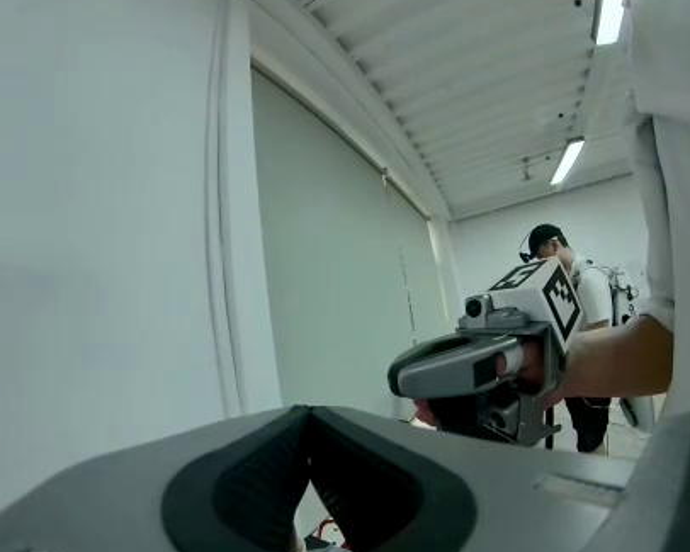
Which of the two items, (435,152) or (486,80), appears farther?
(435,152)

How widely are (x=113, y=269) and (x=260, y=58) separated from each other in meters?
1.323

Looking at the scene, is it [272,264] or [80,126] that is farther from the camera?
[272,264]

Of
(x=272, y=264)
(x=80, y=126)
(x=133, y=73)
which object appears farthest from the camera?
(x=272, y=264)

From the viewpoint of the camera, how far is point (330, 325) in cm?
112.6

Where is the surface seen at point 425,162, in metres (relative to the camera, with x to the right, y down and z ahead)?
(1.009, -1.383, 3.007)

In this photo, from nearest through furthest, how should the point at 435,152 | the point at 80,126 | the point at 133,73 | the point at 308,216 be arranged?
the point at 80,126
the point at 133,73
the point at 308,216
the point at 435,152

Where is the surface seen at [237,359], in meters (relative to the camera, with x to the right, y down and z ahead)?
(-0.203, 0.161, 0.445)

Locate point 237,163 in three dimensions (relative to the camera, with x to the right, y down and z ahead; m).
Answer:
(-0.249, -0.272, 0.547)

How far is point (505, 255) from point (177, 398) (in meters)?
4.718

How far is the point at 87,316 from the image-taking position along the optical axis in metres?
0.255

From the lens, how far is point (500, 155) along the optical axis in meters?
2.895

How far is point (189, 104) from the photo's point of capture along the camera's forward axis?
0.496m

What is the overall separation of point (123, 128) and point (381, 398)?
5.238ft

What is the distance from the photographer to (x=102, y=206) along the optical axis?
11.81 inches

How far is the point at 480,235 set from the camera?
171.34 inches

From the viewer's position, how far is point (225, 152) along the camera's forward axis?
1.739ft

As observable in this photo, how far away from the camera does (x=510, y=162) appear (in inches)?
120.23

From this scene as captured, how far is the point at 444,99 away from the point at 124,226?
2.503m

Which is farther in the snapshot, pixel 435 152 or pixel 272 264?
pixel 435 152

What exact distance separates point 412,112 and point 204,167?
223.7 centimetres

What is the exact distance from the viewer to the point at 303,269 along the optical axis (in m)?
1.048

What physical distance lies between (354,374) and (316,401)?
0.315m
